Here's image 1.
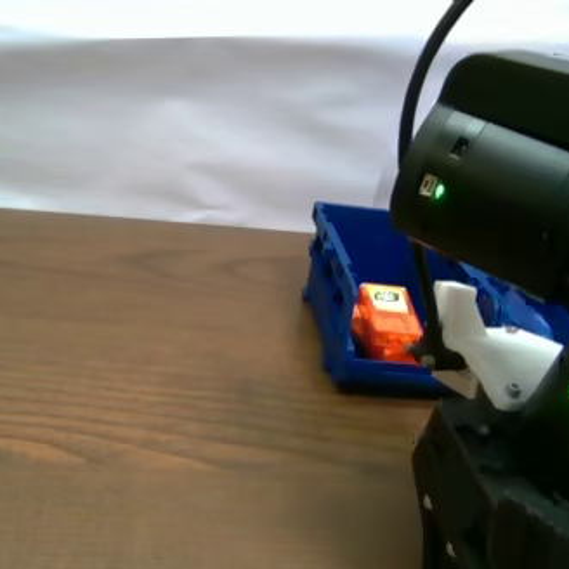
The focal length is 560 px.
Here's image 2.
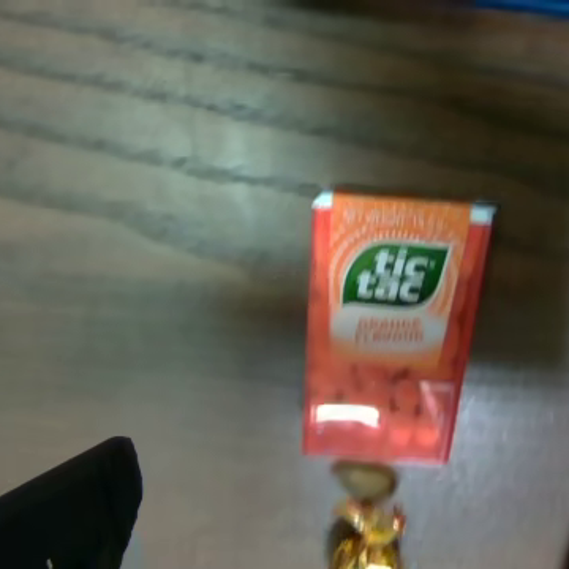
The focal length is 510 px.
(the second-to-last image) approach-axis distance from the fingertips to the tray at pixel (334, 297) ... 12.5 inches.
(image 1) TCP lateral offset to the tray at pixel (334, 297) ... Right 2.9 inches.
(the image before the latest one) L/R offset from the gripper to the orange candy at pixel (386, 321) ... Right 4.2 inches.
